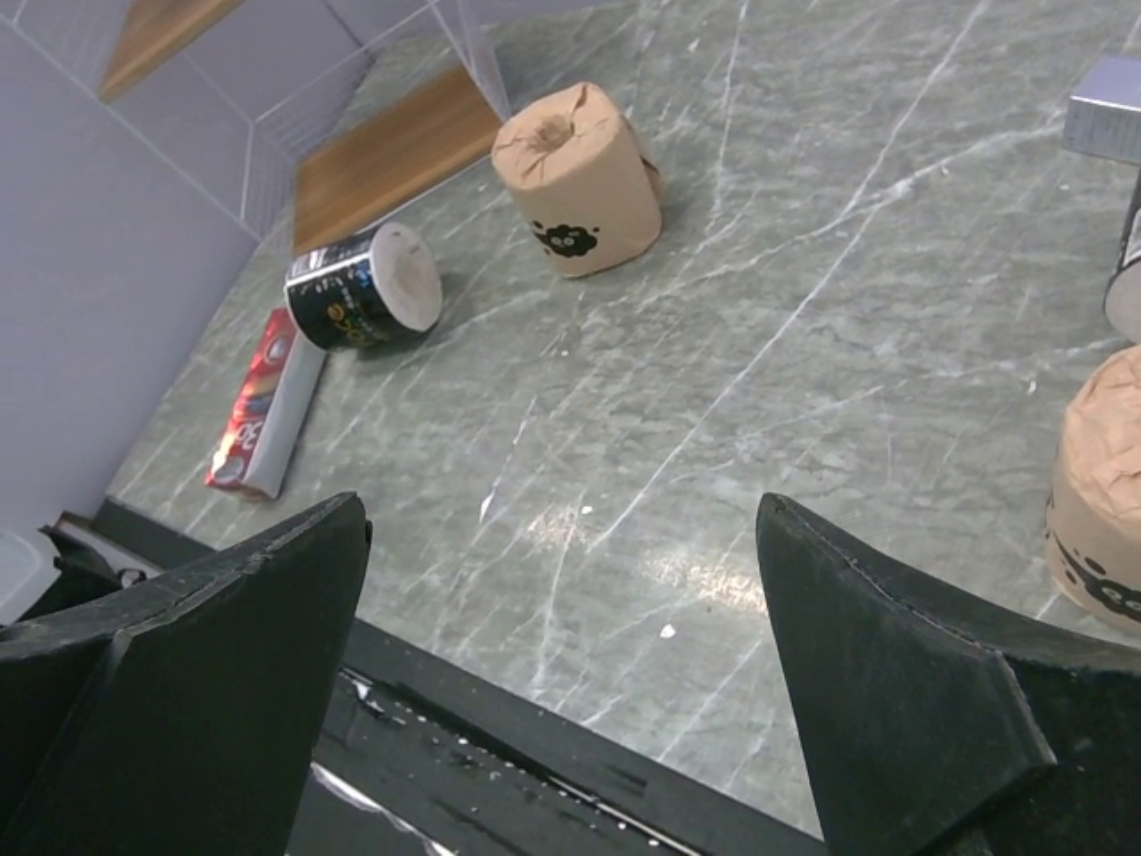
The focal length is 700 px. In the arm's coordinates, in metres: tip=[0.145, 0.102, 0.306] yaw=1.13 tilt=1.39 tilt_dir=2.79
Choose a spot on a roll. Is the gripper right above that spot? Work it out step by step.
Roll: at (573, 161)
Spot straight below the gripper: (809, 694)
Offset right in the image ~ -0.099 m
Offset up in the image ~ 0.357 m
Image right, in the arm's axes = (cos(yaw), sin(yaw)) = (cos(1.13), sin(1.13)) = (0.427, 0.904)
Image up, in the arm's axes = (-sin(yaw), cos(yaw)) = (-0.904, 0.427)
Move = offset right * image right + offset up * image up = -0.099 * (0.427, 0.904) + 0.357 * (-0.904, 0.427) = (-0.365, 0.063) m
Target = tip + move = (0.145, 0.102) + (-0.365, 0.063) = (-0.220, 0.165) m
Length of the move = sqrt((-0.365)**2 + 0.063**2) = 0.370 m
Lined up (within 0.02 m)? 0.370 >= 0.02, so no
